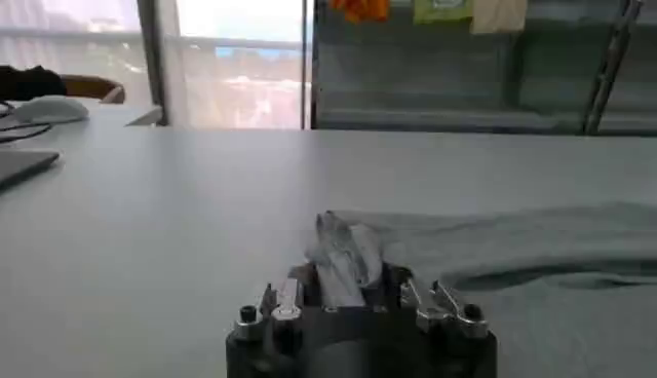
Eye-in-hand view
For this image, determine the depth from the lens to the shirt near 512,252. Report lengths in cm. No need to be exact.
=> About 24cm.
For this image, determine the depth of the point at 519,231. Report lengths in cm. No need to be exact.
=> About 27cm.
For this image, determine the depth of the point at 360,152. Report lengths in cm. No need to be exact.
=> About 49cm.
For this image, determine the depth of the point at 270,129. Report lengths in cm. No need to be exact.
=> About 58cm.
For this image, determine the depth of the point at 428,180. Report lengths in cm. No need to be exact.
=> About 39cm.
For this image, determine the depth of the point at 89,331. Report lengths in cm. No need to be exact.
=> About 17cm.
